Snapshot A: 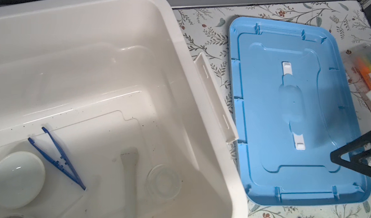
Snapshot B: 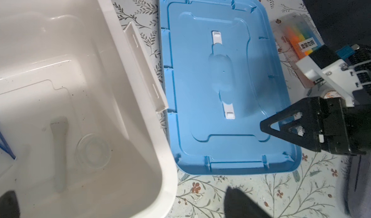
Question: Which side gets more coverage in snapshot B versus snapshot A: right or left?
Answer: Right

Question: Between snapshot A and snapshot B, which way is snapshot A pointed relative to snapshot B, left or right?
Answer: Left

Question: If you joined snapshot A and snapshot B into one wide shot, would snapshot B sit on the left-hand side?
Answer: No

